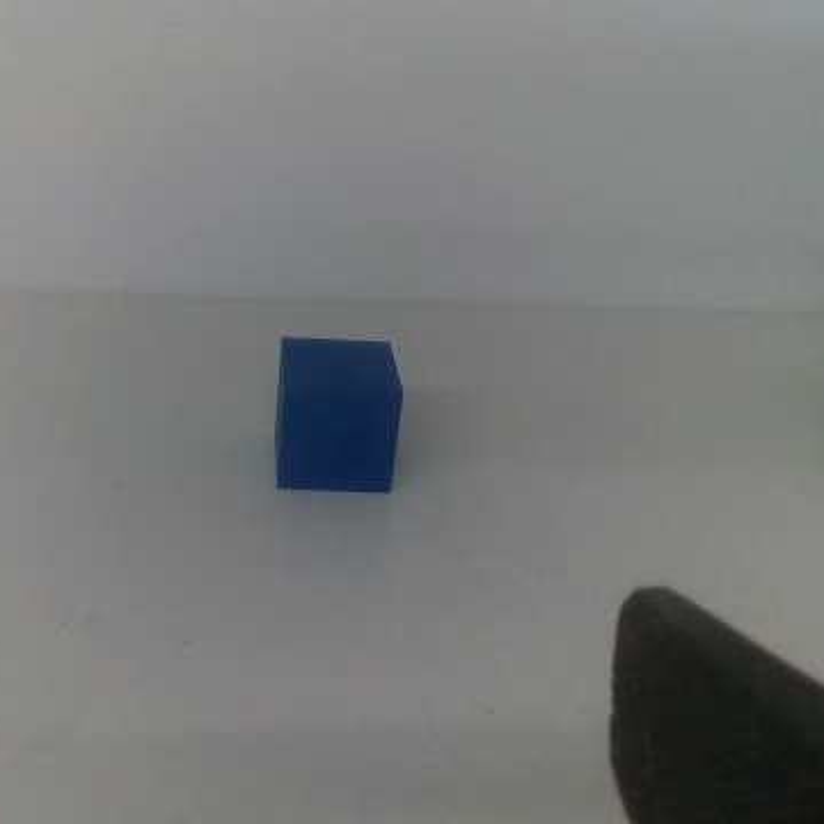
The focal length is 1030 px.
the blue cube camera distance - 44.0 cm.
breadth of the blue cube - 5.2 cm.
